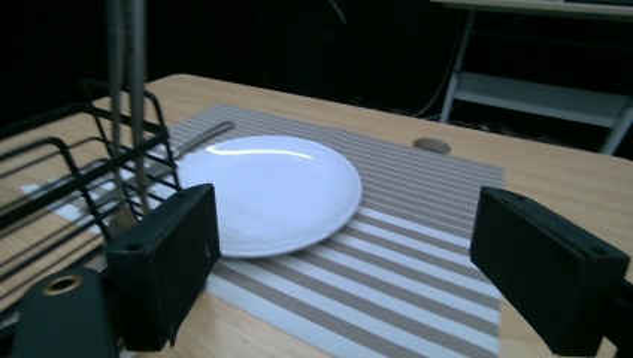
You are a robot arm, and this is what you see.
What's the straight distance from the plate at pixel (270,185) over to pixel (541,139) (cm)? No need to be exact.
Somewhere around 195 cm.
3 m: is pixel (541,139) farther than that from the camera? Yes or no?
No
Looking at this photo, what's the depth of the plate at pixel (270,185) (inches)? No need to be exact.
Depth: 14 in.
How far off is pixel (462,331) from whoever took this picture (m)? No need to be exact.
Its depth is about 0.22 m.
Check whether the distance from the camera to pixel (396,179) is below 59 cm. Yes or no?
Yes
